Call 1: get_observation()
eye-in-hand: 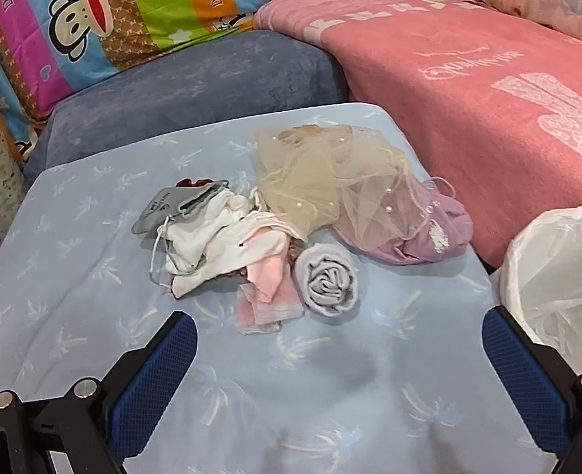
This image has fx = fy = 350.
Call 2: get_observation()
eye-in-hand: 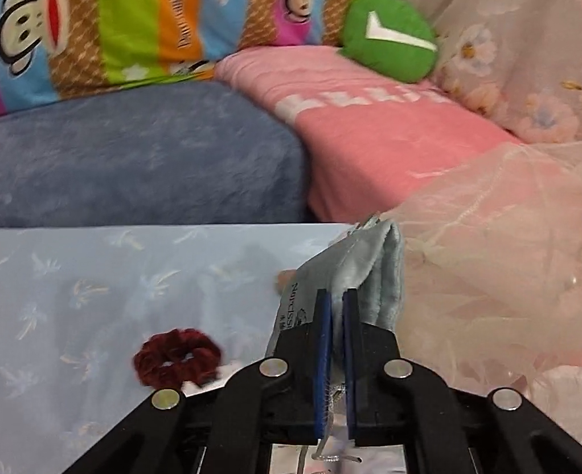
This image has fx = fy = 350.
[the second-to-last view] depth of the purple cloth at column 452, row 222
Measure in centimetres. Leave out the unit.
29.1
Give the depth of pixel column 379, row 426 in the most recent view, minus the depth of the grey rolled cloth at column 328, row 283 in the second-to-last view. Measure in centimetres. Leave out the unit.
-20.5
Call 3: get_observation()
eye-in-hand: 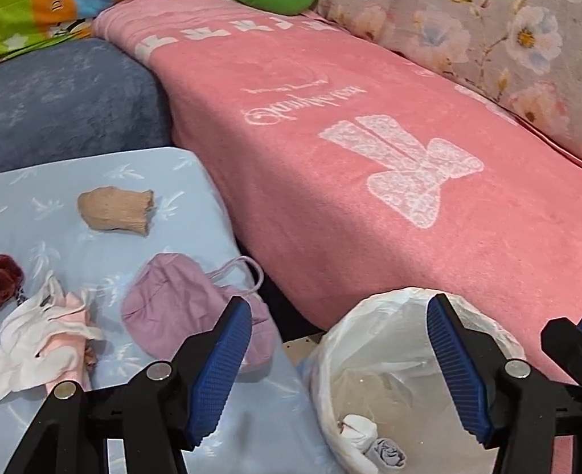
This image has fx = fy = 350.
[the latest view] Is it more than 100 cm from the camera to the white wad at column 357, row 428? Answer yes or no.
No.
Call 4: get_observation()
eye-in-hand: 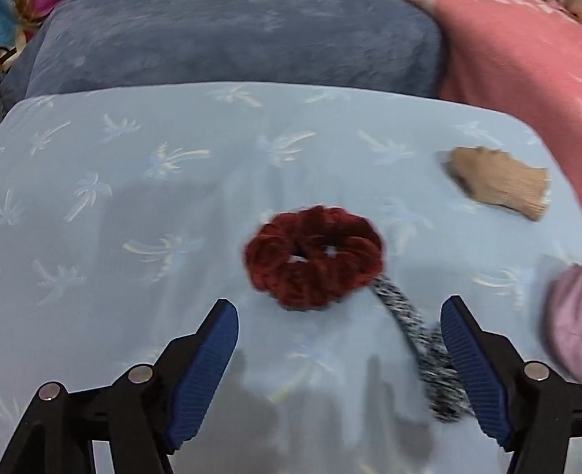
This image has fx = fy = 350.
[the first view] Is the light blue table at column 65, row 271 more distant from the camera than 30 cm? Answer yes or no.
Yes.
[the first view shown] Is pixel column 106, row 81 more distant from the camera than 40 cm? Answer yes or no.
Yes.
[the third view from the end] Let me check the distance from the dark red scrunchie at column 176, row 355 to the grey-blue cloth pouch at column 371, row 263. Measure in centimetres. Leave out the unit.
25.8
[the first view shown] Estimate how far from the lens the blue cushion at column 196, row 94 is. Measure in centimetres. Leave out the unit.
68.2
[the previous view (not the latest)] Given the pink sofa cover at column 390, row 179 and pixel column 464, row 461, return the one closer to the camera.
pixel column 464, row 461
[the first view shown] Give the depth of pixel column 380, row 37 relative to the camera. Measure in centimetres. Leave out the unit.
62.6
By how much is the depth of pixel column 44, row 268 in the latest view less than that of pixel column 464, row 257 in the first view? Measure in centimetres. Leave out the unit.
10.0
